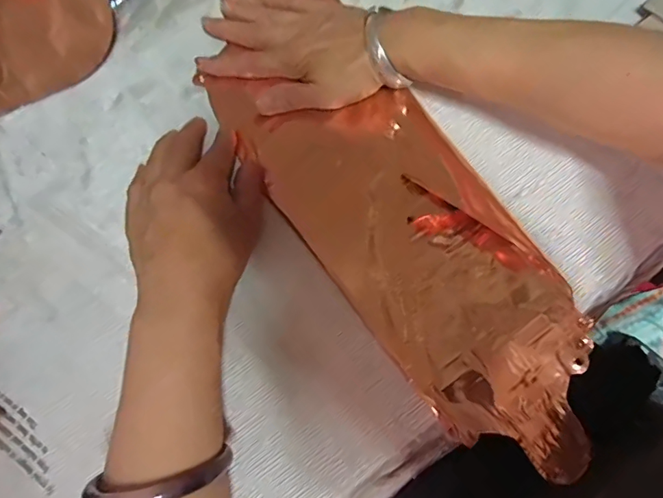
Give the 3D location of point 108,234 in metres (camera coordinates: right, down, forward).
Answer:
(-0.156, -0.010, 0.349)

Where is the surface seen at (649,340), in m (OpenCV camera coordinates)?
(0.383, 0.110, 0.514)

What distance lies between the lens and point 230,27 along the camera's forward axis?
39.1cm

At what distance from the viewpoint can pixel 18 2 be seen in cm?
37.9

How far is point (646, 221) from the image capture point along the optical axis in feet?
1.02

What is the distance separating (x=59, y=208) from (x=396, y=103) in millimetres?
263

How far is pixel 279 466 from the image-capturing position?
0.28 metres

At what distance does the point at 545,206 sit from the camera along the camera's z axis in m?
0.32

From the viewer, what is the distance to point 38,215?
35.8 cm

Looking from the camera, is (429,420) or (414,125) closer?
(429,420)

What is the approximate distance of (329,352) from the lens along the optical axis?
1.026 feet

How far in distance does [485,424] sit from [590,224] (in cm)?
15.9

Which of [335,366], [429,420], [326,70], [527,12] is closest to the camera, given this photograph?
[429,420]

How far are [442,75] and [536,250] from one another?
0.14 meters

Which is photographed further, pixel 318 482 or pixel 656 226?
pixel 656 226

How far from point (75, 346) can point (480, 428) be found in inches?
10.53

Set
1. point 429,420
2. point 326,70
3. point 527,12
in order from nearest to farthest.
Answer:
1. point 429,420
2. point 326,70
3. point 527,12

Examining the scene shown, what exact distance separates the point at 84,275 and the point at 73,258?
1.6cm

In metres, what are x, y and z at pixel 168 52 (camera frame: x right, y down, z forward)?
(-0.130, -0.161, 0.391)

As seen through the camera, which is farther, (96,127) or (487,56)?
(96,127)

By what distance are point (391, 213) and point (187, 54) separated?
0.22 m

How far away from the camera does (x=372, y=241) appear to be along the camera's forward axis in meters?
0.32

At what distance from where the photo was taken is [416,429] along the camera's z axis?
284 millimetres
